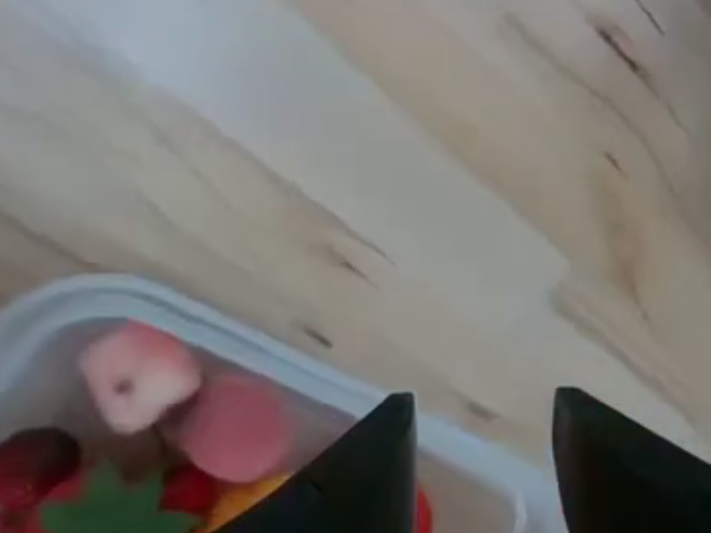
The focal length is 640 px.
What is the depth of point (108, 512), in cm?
16.9
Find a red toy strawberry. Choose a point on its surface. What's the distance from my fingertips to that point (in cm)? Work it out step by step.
Where the fingertips would meet: at (482, 419), depth ≈ 11.0 cm
Red toy strawberry: at (32, 461), depth ≈ 17.1 cm
Ahead = object depth - fingertip depth = 17.1 - 11.0 = 6.1 cm
Right of the fingertips ≈ -11.6 cm
Down from the fingertips ≈ 2.3 cm
Total distance = √(ahead² + right² + down²) = √(6.1² + (-11.6)² + 2.3²) = 13.3 cm
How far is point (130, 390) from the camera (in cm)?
17.0
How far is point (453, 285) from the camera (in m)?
0.240
